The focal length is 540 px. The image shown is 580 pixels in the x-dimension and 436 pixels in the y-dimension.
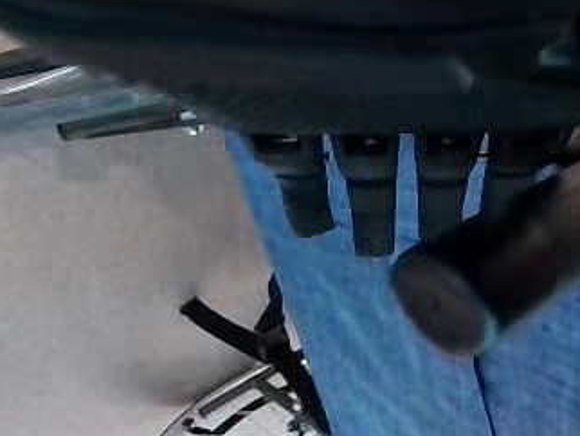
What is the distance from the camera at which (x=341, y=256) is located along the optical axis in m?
0.446

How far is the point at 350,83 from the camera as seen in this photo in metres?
0.067

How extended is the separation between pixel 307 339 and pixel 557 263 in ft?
1.632

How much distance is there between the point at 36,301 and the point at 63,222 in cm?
10.7

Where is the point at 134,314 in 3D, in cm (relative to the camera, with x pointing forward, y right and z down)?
(85.6, -21.9, 14.3)

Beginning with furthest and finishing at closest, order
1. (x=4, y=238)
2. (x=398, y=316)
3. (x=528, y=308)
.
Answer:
(x=4, y=238)
(x=398, y=316)
(x=528, y=308)

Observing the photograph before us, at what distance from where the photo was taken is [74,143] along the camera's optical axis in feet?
2.621

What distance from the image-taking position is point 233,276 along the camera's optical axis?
932 mm

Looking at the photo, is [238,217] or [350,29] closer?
[350,29]

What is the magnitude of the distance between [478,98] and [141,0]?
0.122 ft

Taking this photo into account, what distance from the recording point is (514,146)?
11.7 cm

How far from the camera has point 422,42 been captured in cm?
5.9

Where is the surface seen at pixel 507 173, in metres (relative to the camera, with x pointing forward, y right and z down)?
(0.118, 0.048, -0.011)

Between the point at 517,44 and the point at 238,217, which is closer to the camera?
the point at 517,44

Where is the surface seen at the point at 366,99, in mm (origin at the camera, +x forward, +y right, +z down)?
(72, 10, -15)

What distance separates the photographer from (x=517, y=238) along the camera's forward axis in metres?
0.108

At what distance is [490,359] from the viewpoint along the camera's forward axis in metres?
0.322

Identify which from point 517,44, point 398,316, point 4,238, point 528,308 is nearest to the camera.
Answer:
point 517,44

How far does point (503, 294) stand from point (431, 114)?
0.155 feet

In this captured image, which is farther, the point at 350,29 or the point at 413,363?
the point at 413,363

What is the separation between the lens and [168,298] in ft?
2.888

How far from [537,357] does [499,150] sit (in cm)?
20.9

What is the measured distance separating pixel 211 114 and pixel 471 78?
3.3cm
